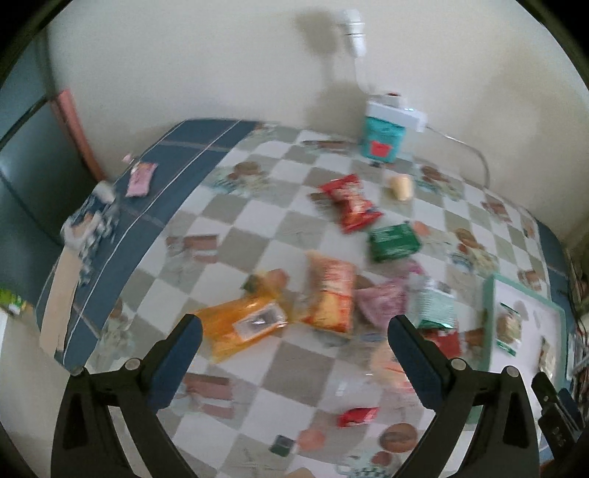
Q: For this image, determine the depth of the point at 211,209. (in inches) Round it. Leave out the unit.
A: 14
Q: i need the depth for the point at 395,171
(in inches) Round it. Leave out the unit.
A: 16
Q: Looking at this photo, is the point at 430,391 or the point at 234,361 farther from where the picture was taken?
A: point at 234,361
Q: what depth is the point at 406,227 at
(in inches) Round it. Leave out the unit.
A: 12
